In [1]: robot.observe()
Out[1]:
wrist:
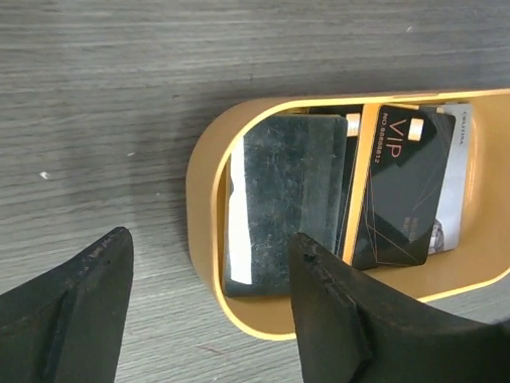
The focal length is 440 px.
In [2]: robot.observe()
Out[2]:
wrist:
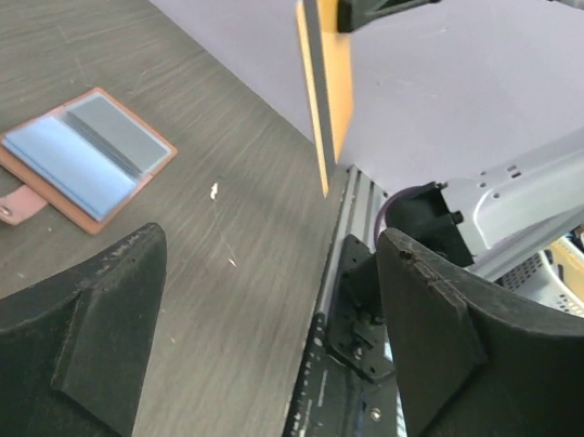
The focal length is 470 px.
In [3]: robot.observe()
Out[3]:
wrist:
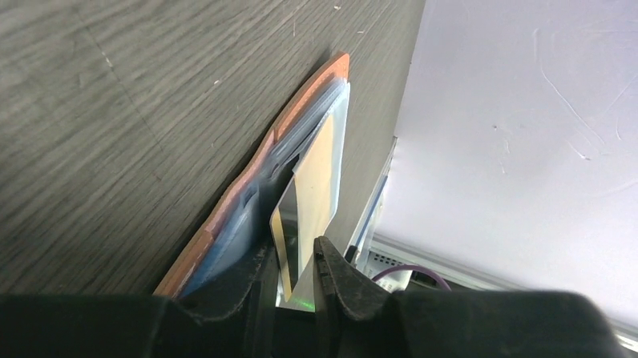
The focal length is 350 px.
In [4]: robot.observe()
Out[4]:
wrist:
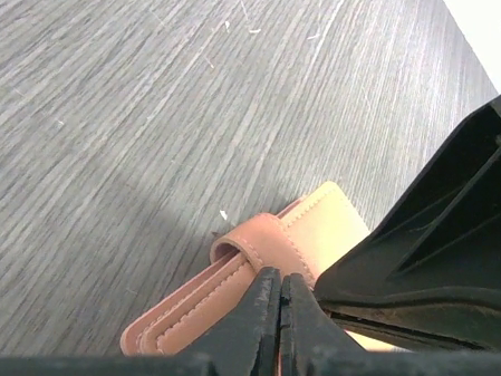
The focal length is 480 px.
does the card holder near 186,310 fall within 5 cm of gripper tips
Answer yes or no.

Yes.

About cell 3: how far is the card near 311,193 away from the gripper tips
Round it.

My estimate: 2 cm.

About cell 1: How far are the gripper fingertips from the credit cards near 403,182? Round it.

13 cm, roughly.

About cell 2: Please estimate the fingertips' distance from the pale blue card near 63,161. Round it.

28 cm from the fingertips.

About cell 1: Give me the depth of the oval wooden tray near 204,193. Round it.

That's 17 cm.

